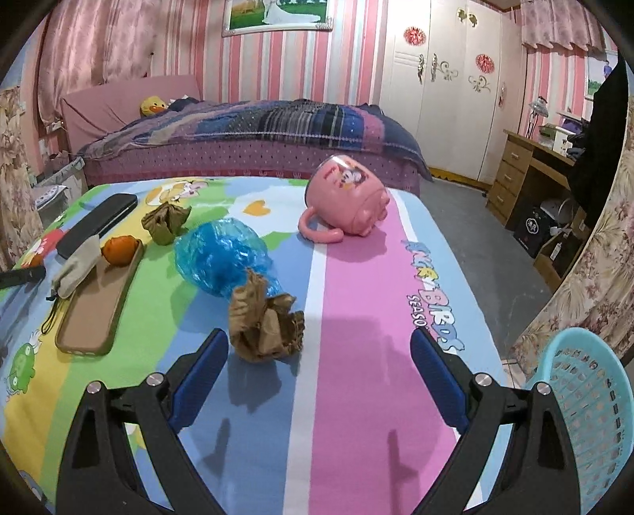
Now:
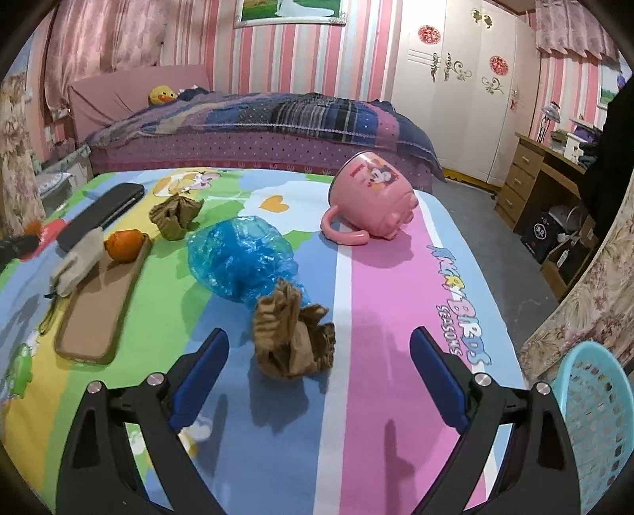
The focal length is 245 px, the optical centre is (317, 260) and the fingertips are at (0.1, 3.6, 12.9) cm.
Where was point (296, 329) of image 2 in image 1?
[266, 315]
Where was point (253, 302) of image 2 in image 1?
[230, 293]
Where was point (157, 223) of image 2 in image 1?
[149, 229]
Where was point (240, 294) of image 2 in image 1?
[220, 287]
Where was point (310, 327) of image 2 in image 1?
[279, 313]
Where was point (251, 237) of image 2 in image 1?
[228, 236]
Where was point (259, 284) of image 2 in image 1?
[236, 278]
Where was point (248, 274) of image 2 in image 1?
[226, 269]
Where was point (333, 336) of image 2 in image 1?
[303, 323]
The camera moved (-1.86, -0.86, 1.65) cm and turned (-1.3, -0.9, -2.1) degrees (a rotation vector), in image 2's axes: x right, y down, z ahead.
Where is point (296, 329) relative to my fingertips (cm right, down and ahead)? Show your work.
Match in image 1: (266, 315)
Lens distortion: small
Corrected for the turn = (266, 315) rotated by (1.3, 0.9, 2.1) degrees = (268, 307)
Disparity in x = 268 - 296 = -28 px
Pixels from centre = 268 - 317 = -49 px
Depth = (focal length × move right - pixels from centre × move ahead) / disparity = (245 × (-1.86) - (-49) × 1.65) / (-28) = (-455.7 - (-80.85)) / (-28) = -374.85 / (-28) = 13.4 cm
Right of the camera = (x - centre x) × depth / focal length = (296 - 317) × 13.4 / 245 = -1.1 cm
Down from the camera = (y - centre y) × depth / focal length = (329 - 260) × 13.4 / 245 = 3.8 cm
From the fingertips = (right, down, depth) - fingertips = (-1.1, 3.8, 13.4) - (0.1, 3.6, 12.9) = (-1.2, 0.2, 0.5) cm
Between the fingers? yes
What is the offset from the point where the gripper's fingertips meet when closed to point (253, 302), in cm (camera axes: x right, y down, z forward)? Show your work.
Match in image 1: (230, 293)
Lens distortion: too large to triangulate
Estimated depth ≈ 15.2 cm
Right of the camera ≈ -4.1 cm
Down from the camera ≈ 2.7 cm
From the fingertips = (right, down, depth) - fingertips = (-4.1, 2.7, 15.2) - (0.1, 3.6, 12.9) = (-4.2, -0.9, 2.3) cm
Between the fingers? no
